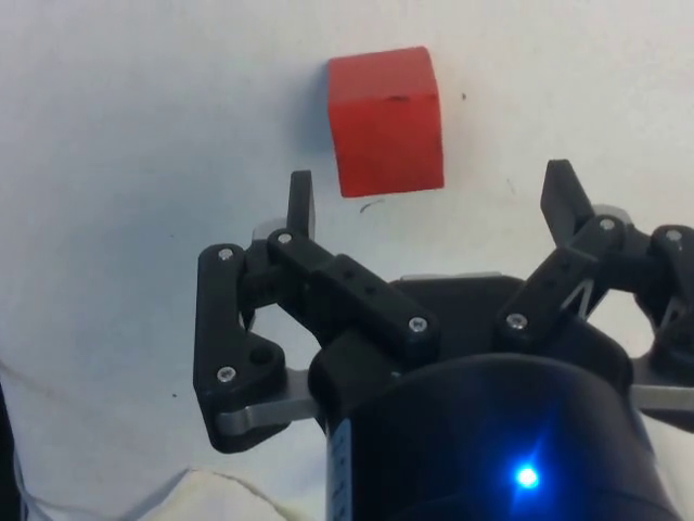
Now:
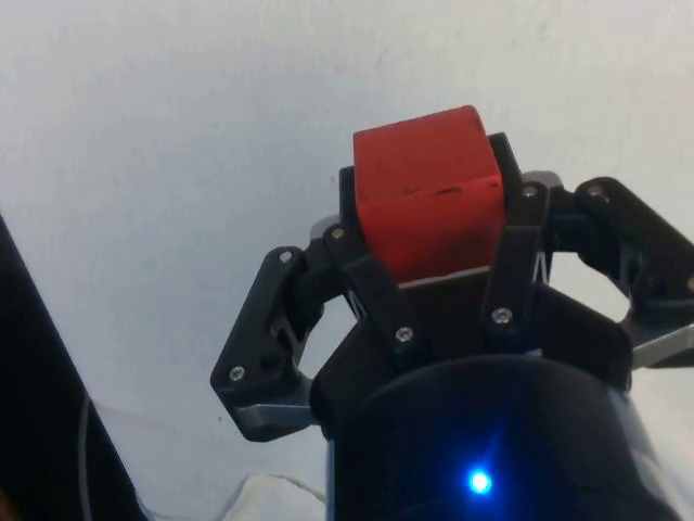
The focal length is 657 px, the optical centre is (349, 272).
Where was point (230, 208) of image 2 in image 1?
[302, 105]
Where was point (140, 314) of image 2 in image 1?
[110, 234]
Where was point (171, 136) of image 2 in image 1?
out of view
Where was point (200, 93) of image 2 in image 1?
out of view
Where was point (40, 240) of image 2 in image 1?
out of view
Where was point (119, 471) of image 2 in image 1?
[7, 442]
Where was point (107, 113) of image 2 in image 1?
out of view
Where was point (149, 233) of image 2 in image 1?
[164, 116]
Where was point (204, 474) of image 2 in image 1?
[128, 461]
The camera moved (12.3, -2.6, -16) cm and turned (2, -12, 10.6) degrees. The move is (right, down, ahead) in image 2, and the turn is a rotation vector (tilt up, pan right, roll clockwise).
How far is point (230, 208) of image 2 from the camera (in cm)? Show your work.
In image 1: (302, 105)
Lens distortion: small
Without the rotation = (302, 105) rotated by (-2, 12, -10.6) degrees = (411, 128)
Parallax in x = 411 − 230 = 181 px
Pixels from centre = 411 − 349 = 62 px
Depth = (focal length × move right − pixels from centre × move ahead) ÷ parallax = (657 × 12.3 − 62 × (-16)) ÷ 181 = (8081.1 − (-992)) ÷ 181 = 9073.1 ÷ 181 = 50.1 cm
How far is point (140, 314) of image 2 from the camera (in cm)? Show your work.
In image 1: (110, 234)
Lens distortion: small
Without the rotation = (110, 234) rotated by (-2, 12, -10.6) degrees = (255, 288)
Parallax in x = 255 − 140 = 115 px
Pixels from centre = 255 − 349 = -94 px
Depth = (focal length × move right − pixels from centre × move ahead) ÷ parallax = (657 × 12.3 − (-94) × (-16)) ÷ 115 = (8081.1 − 1504) ÷ 115 = 6577.1 ÷ 115 = 57.2 cm
